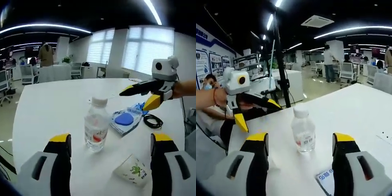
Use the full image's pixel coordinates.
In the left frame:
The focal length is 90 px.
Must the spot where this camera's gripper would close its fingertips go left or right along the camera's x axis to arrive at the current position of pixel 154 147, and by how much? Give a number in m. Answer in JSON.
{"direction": "right", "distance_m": 0.039}

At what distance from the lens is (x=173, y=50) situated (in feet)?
4.672

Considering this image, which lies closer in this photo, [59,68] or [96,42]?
[59,68]

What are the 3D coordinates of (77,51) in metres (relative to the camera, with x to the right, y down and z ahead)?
(-1.508, -3.144, 5.145)

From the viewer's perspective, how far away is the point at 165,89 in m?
0.153

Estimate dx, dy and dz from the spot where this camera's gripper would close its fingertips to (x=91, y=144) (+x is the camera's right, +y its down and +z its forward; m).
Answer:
(-0.037, 0.076, 0.085)

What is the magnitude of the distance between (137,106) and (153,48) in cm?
254.8

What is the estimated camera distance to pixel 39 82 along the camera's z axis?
84.6cm

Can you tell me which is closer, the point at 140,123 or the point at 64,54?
the point at 140,123

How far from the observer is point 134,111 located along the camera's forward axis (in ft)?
1.447

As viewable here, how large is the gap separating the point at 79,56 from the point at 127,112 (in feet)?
18.049

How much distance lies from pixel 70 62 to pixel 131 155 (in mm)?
3686

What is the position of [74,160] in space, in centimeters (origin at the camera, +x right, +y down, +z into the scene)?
(-7.4, 17.5, 19.0)

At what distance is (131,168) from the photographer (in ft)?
0.424

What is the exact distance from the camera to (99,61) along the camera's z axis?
148.22 inches

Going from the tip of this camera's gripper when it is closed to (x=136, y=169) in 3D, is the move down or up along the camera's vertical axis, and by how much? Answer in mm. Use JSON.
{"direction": "down", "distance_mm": 109}

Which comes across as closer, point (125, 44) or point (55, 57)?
point (125, 44)

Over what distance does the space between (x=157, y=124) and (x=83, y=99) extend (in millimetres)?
463

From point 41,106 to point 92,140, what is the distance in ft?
1.234

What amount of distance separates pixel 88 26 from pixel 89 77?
2.924 m

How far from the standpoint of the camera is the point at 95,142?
0.201m

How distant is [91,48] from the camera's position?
13.358ft

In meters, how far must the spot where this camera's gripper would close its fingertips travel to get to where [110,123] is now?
0.237

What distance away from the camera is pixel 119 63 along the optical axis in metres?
2.971

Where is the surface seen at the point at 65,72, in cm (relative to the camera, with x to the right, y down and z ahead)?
(-45.8, -34.5, 109.6)

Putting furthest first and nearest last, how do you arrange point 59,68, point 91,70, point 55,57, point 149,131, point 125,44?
1. point 55,57
2. point 91,70
3. point 125,44
4. point 59,68
5. point 149,131

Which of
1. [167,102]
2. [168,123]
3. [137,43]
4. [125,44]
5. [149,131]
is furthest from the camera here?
[125,44]
